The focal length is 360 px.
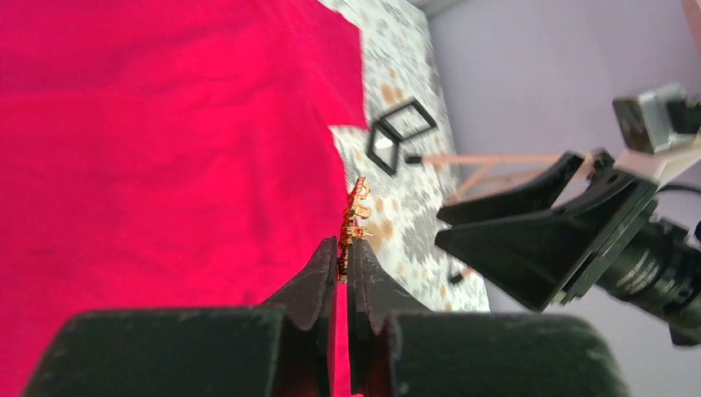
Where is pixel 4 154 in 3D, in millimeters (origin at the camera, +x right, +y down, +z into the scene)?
(-223, -31, 226)

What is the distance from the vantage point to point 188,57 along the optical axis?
33.6 centimetres

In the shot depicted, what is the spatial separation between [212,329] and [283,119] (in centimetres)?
40.5

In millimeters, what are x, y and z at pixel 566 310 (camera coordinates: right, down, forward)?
(439, 221, 720)

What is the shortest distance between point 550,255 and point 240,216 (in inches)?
10.59

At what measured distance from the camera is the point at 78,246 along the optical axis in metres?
0.25

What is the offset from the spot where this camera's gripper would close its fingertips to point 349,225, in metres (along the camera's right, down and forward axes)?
(0.001, -0.010, -0.012)

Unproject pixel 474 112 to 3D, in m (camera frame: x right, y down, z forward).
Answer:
(0.276, -0.201, 0.797)

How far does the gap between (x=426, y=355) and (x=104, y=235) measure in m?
0.30

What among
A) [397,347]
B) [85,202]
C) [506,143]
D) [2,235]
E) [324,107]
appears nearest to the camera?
[397,347]

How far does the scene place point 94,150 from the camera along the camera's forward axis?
264mm

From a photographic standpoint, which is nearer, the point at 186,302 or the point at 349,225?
the point at 349,225

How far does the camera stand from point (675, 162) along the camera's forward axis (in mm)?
217

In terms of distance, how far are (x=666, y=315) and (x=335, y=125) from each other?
1.279ft

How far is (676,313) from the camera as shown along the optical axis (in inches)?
9.02

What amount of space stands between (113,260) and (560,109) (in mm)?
763

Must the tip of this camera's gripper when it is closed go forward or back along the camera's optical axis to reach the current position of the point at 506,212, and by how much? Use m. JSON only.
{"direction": "forward", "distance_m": 0.147}

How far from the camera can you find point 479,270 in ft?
0.79

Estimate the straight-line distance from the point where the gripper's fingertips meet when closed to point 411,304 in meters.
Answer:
0.07

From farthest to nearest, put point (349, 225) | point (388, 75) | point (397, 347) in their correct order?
1. point (388, 75)
2. point (349, 225)
3. point (397, 347)

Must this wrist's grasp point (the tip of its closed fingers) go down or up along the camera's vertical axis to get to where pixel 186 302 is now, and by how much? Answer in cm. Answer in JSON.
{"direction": "down", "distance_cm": 6.5}

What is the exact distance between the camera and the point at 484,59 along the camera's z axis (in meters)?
0.78

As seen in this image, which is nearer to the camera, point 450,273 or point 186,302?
point 186,302

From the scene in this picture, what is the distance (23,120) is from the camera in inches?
9.29

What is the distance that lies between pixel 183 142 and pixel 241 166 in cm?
6.1

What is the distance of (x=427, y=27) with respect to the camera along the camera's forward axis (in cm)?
81.6

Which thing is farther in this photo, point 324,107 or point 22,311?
point 324,107
